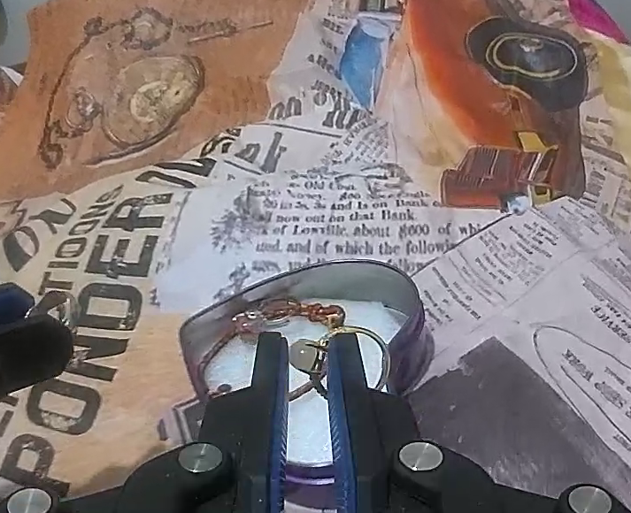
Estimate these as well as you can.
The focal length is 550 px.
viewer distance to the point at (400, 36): 60 cm
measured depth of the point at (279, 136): 42 cm
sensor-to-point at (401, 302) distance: 22 cm
